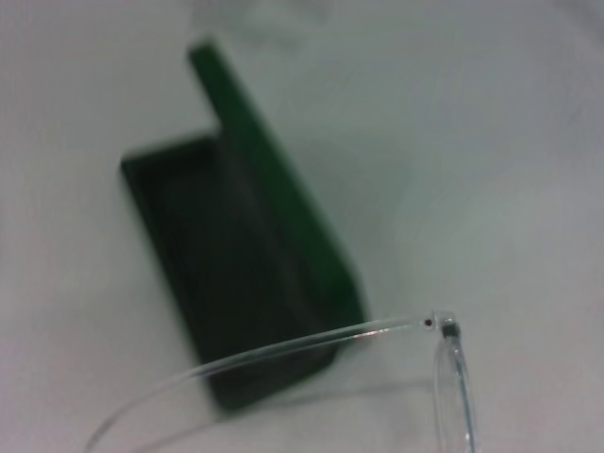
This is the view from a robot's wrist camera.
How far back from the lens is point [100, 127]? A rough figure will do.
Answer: ~35 cm
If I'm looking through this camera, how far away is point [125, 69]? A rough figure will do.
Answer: ~38 cm
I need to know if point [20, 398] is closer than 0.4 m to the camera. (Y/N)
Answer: Y
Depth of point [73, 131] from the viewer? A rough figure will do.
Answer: ~35 cm
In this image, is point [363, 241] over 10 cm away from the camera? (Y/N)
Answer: Y
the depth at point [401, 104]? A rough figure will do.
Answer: ~39 cm
